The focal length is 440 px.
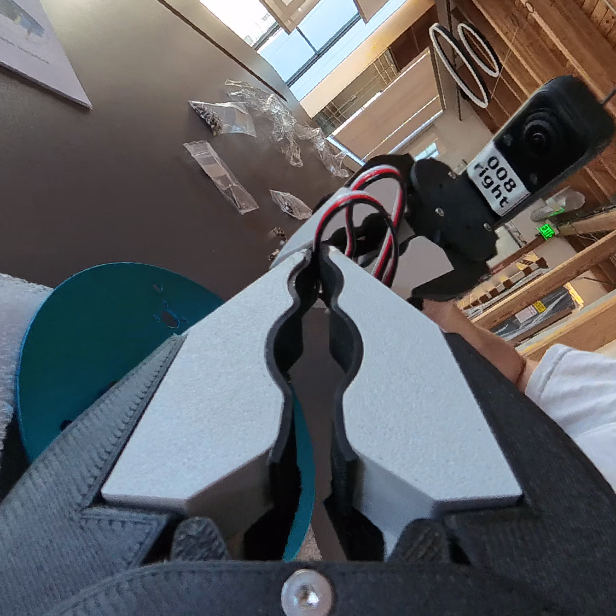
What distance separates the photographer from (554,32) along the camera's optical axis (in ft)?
13.965

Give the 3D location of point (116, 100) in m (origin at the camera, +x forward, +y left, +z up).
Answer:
(0.276, 0.120, 0.132)

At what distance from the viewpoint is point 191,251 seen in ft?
0.797

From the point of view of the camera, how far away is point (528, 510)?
6.3 centimetres

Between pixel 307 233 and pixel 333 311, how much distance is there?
0.108m

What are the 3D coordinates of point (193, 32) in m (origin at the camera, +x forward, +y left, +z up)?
(0.563, 0.148, 0.360)

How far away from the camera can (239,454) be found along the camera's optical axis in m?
0.072

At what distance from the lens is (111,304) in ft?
0.495

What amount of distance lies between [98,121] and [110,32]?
14.7cm

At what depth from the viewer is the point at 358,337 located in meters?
0.096

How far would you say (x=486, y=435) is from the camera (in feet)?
0.240

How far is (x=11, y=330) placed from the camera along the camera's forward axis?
4.81 inches

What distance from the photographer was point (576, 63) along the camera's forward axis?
4.243m

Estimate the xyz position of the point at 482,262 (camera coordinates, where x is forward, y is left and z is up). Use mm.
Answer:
(259, -104, 28)
